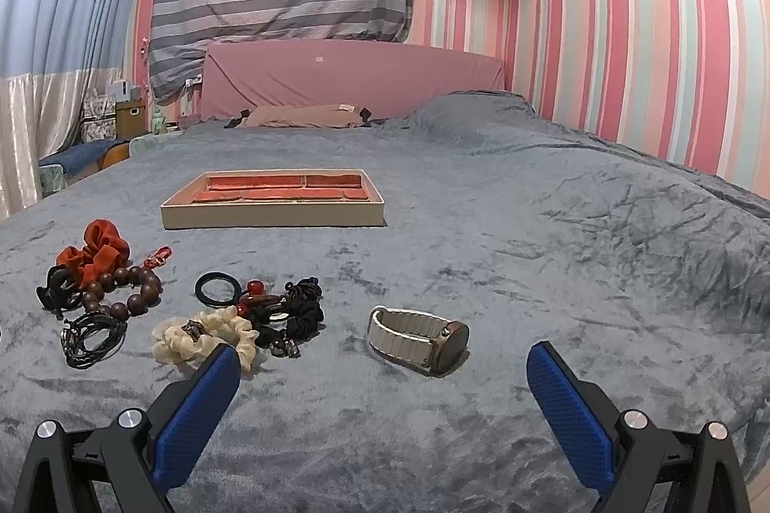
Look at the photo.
<question>To make the watch bump the cream scrunchie by a sideways shove, should the shove go leftward or rightward, as the camera sees it?</question>
<answer>leftward</answer>
<question>Quick one: tapping the cream scrunchie to move it farther from the watch. right or left side, as seen in the image?</question>
<answer>right</answer>
